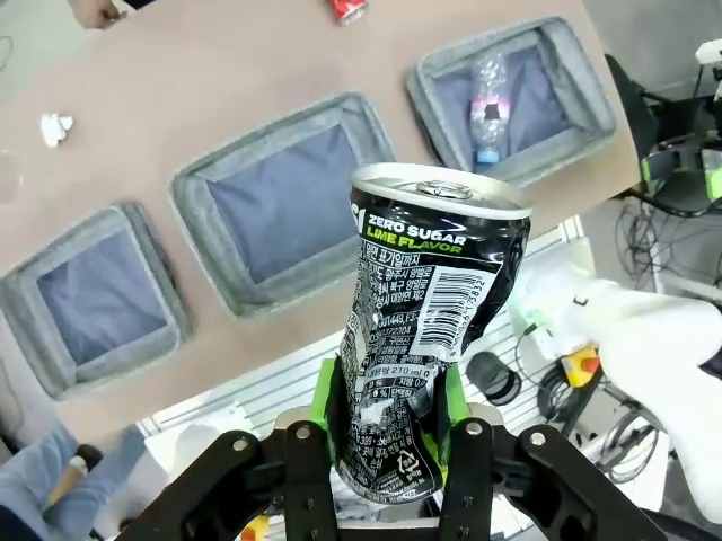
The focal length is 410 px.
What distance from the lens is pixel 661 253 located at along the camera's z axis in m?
1.797

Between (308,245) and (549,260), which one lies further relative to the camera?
(549,260)

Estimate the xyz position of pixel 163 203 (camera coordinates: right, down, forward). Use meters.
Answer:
(-0.296, -0.107, 0.541)

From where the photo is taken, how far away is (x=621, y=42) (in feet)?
5.152

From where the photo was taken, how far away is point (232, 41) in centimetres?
50.8

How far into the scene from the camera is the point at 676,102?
109.0 centimetres

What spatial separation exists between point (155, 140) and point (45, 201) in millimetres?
218

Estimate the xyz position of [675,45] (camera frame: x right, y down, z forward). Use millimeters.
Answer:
(1820, -1359, 1609)

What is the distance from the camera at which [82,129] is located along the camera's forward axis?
1.614ft

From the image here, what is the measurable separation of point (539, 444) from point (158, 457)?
0.895m

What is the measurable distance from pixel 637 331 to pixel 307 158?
52.8cm

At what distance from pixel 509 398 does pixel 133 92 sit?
885 mm

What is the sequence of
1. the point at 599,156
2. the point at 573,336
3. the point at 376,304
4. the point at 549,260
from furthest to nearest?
the point at 549,260 > the point at 573,336 > the point at 599,156 > the point at 376,304

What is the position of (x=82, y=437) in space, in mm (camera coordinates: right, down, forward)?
(-524, 299, 588)

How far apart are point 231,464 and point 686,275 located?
2.614 metres

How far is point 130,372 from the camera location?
1.642ft

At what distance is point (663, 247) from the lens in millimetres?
1794

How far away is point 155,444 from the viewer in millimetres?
750

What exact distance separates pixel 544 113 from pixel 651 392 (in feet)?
1.529

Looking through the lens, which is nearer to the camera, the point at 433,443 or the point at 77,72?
the point at 433,443

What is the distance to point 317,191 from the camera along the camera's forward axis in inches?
22.48

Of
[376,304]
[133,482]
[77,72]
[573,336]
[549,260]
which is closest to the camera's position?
[376,304]

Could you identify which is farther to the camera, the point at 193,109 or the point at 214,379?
the point at 214,379
